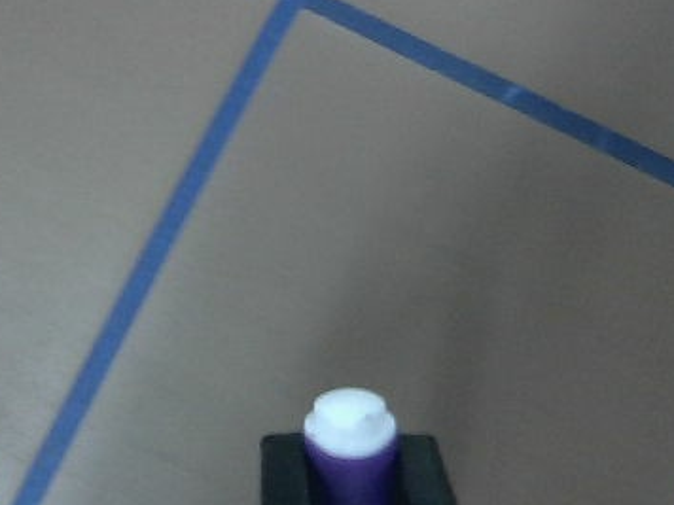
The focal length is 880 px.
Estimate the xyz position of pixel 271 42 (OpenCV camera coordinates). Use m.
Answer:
(-0.027, -0.087, 0.356)

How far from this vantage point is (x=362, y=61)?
36.0 cm

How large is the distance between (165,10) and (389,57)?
95 millimetres

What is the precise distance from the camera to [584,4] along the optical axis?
0.369m

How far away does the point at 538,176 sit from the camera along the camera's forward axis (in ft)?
1.199

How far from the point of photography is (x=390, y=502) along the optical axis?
0.468ft

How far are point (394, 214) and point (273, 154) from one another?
0.181 feet

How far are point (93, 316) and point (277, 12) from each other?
0.145m

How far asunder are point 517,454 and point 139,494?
0.150 metres

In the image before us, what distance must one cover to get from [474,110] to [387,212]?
56 mm

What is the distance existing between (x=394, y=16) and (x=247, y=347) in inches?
5.87

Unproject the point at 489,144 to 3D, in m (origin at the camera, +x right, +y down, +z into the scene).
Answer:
(0.063, -0.045, 0.364)

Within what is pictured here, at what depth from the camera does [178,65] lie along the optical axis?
35.2cm

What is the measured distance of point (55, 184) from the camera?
34.7 centimetres

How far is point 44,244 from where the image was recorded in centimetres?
34.6

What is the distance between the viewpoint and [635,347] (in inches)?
14.47

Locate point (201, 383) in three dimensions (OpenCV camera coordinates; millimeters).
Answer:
(-54, 52, 351)

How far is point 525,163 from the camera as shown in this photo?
1.198 feet
